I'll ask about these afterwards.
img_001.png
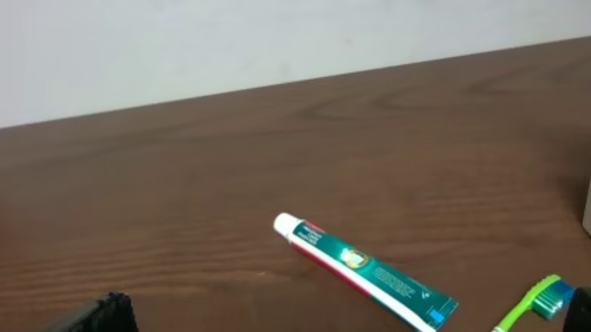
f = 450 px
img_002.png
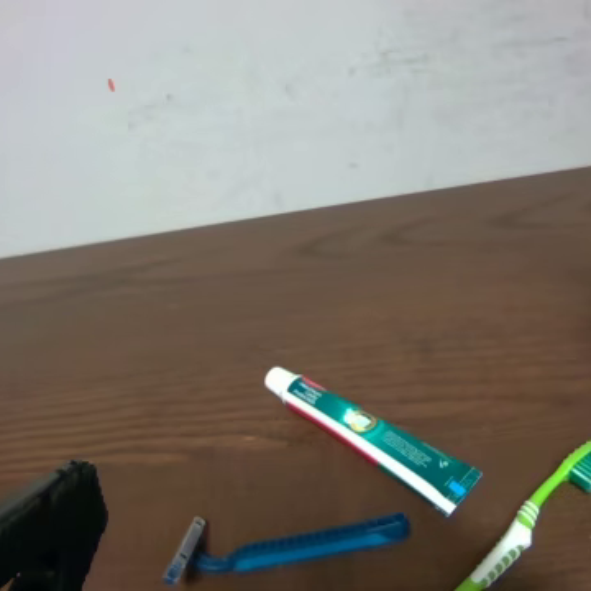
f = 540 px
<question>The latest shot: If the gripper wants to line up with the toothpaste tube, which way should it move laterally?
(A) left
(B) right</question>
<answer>(B)</answer>
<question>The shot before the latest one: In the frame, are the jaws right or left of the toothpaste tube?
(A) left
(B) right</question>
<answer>(A)</answer>
